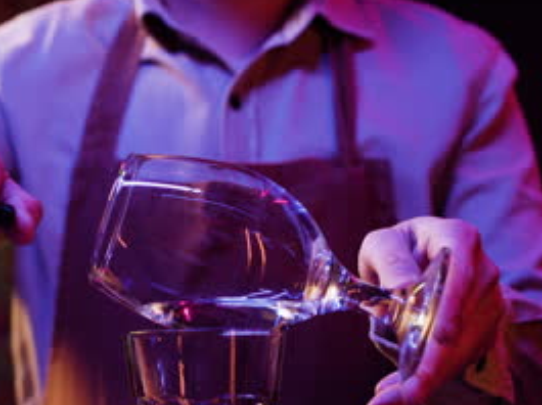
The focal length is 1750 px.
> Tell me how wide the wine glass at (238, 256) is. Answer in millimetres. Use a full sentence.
To grasp the wine glass at (238, 256), the gripper must open about 82 mm.
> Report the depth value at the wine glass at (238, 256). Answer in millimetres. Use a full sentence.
Seen from the camera, the wine glass at (238, 256) lies at a depth of 937 mm.
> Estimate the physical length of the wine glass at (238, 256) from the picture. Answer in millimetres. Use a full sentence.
The longest visible dimension of the wine glass at (238, 256) is 185 mm.
